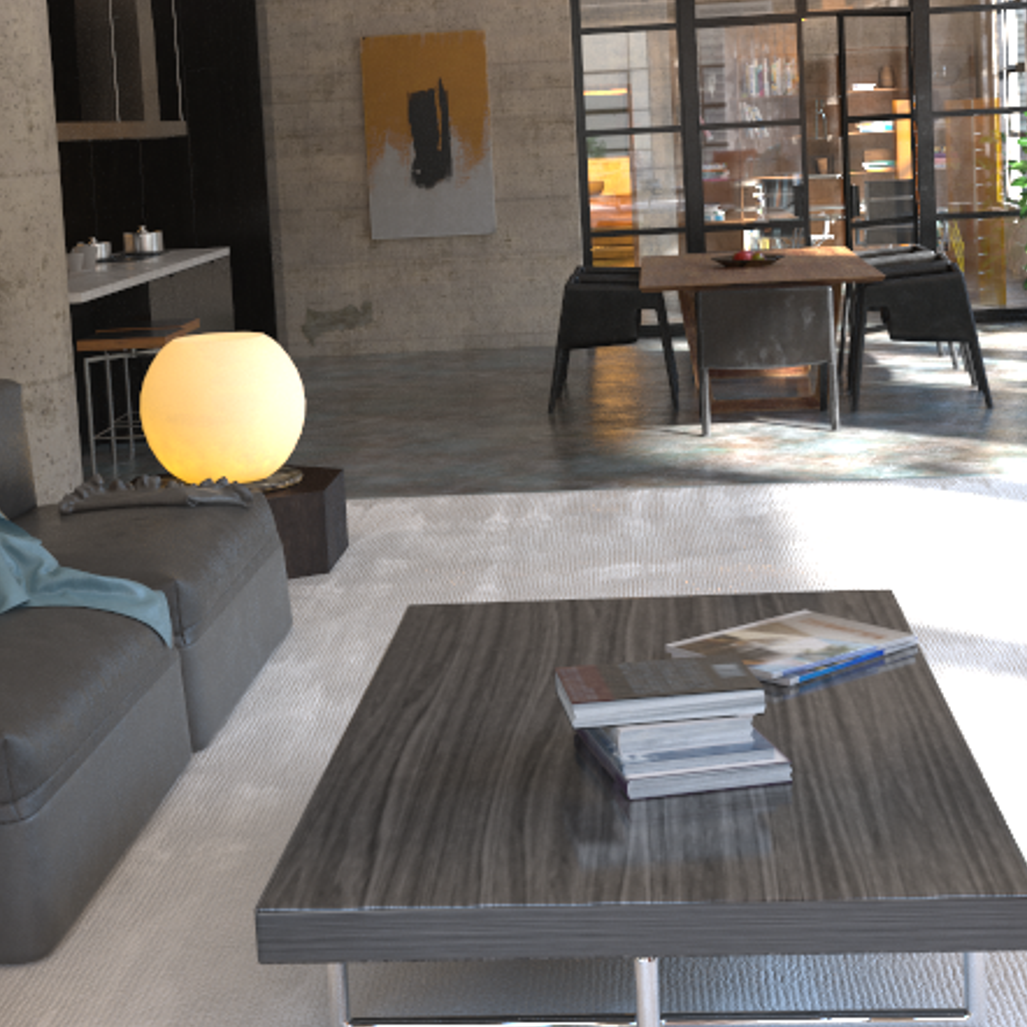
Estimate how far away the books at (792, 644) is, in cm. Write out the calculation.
Endpoints: (668, 650), (917, 641)
Physical size ~ 40.9 cm
Size in pixels = sqrt((917 - 668)**2 + (650 - 641)**2) = 249 px
Focal length ~ 2060 px
Distance = focal length * physical size / size in pixels = 2060 * 40.9 / 249 = 338.4 cm
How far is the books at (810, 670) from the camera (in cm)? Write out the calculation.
Endpoints: (672, 654), (917, 651)
Physical size ~ 40.1 cm
Size in pixels = sqrt((917 - 672)**2 + (654 - 651)**2) = 245 px
Distance = focal length * physical size / size in pixels = 2060 * 40.1 / 245 = 337.2 cm
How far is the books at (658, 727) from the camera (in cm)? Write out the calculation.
Endpoints: (569, 723), (765, 705)
Physical size ~ 27.3 cm
Size in pixels = sqrt((765 - 569)**2 + (723 - 705)**2) = 197 px
Distance = focal length * physical size / size in pixels = 2060 * 27.3 / 197 = 285.5 cm
